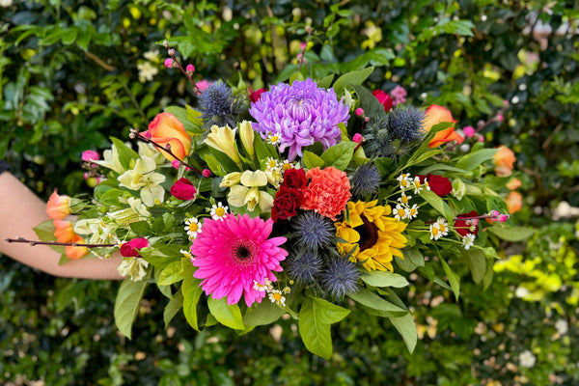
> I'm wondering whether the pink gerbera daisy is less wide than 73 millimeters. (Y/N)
N
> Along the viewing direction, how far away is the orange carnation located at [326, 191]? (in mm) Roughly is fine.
Around 499 millimeters
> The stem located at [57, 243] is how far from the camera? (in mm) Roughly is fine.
Around 577 millimeters
